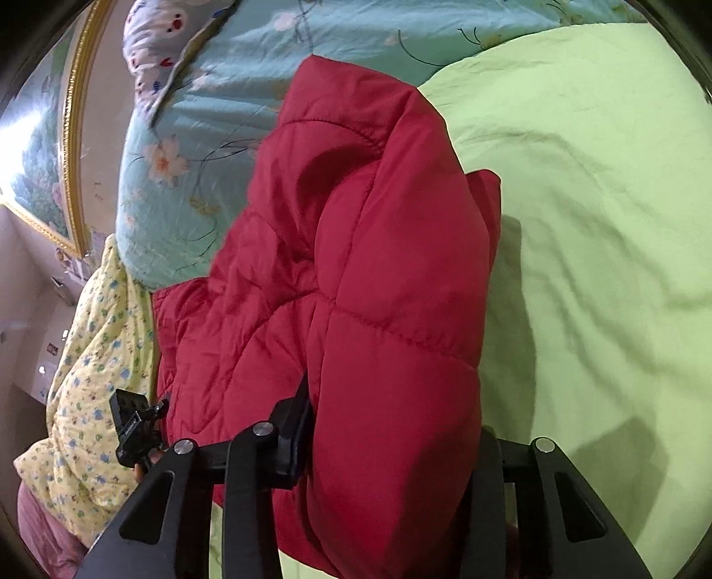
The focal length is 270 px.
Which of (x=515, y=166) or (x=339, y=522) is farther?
(x=515, y=166)

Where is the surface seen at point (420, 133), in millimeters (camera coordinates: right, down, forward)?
(22, -62, 84)

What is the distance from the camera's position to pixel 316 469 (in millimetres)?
72

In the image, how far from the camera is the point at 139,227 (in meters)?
0.45

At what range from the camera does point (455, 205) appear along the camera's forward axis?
0.263 ft

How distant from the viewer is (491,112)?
0.549 feet

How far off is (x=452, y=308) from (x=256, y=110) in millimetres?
364

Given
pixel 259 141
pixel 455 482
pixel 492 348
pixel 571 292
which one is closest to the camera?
pixel 455 482

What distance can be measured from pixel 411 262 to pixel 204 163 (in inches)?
16.63

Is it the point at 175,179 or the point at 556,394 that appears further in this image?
the point at 175,179

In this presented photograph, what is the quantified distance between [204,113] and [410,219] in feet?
1.26

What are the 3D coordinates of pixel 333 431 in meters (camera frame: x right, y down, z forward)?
(-0.008, 0.036, 0.072)

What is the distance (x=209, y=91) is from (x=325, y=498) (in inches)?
17.11

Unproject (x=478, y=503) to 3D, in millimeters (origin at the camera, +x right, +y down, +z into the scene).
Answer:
(28, 47, 48)

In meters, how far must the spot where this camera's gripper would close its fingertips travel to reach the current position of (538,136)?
0.19

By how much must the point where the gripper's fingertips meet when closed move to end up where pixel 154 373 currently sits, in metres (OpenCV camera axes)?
(-0.620, 0.172, 0.499)

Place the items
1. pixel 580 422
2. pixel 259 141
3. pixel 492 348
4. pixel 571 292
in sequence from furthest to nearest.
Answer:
1. pixel 259 141
2. pixel 492 348
3. pixel 571 292
4. pixel 580 422

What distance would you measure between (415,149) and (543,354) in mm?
105

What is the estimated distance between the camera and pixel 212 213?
42.6 centimetres

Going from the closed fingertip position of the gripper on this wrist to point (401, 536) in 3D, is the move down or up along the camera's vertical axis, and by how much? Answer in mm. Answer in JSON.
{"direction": "down", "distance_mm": 23}

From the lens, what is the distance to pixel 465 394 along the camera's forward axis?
6.6 cm

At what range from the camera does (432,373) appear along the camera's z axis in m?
0.07

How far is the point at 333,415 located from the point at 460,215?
7.2cm

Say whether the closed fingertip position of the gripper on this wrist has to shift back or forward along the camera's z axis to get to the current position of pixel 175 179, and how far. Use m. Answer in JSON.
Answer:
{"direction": "forward", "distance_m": 0.224}

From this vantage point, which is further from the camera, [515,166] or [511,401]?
[515,166]

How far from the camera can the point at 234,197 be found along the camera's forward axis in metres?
0.40

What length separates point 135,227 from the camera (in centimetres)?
45.4
